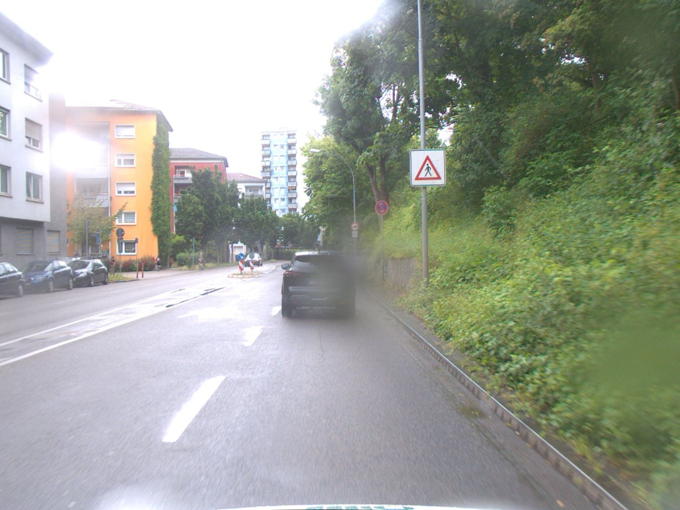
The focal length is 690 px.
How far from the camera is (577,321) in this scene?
670 centimetres

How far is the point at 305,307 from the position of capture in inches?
628

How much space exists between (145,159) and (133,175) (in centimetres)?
195

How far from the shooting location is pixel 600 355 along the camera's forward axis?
5.48 metres

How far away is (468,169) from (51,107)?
32.7 m

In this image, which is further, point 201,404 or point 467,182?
point 467,182

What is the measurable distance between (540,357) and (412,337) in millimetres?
6079

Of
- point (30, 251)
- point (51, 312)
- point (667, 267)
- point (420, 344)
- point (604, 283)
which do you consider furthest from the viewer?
point (30, 251)

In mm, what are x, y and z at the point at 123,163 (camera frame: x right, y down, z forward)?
(-21780, -8763, 68617)

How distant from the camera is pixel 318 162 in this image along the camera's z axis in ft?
253

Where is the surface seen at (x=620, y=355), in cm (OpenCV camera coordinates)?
(216, 74, 534)

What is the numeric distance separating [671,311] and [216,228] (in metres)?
75.4

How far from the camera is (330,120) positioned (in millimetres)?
50709

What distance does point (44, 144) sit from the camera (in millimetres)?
41035

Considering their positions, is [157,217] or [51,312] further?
[157,217]

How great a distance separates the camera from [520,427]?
243 inches

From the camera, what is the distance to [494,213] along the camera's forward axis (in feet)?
52.8

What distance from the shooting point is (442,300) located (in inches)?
530

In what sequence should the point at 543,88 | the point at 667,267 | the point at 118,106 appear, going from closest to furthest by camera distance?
the point at 667,267
the point at 543,88
the point at 118,106

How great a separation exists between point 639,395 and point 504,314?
10.2 feet

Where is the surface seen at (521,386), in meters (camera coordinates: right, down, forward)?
(1.89, 1.31, 7.20)

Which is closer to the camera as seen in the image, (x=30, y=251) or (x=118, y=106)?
(x=30, y=251)

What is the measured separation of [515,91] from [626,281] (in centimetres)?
1442
